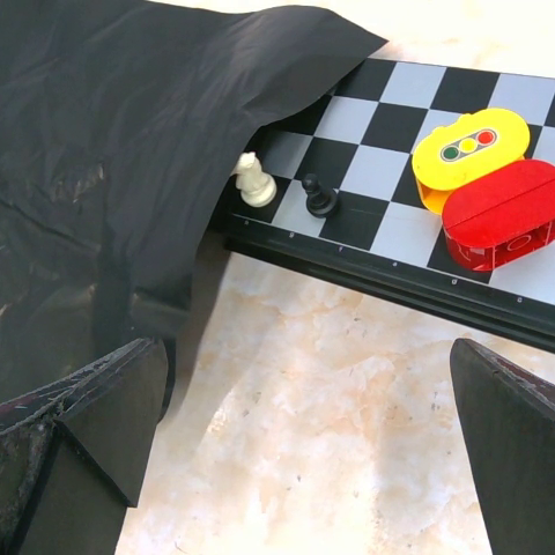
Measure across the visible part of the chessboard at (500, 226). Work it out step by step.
True size ≈ 16.1 cm
Edges: (480, 328), (531, 76)
Size in pixels = sqrt((531 - 480)^2 + (328 - 76)^2) = 257 px
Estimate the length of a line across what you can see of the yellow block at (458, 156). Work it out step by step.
True size ≈ 6.6 cm
Edges: (418, 184), (518, 116)
Size in pixels = sqrt((518 - 418)^2 + (184 - 116)^2) = 121 px
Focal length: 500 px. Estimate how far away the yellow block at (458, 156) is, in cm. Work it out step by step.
Depth = focal length * true size / size in pixels = 500 * 6.6 / 121 = 27.3 cm
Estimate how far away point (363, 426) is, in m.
0.304
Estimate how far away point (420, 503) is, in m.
0.280
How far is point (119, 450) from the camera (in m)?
0.114
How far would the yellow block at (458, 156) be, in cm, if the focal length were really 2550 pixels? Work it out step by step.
Depth = focal length * true size / size in pixels = 2550 * 6.6 / 121 = 139.1 cm
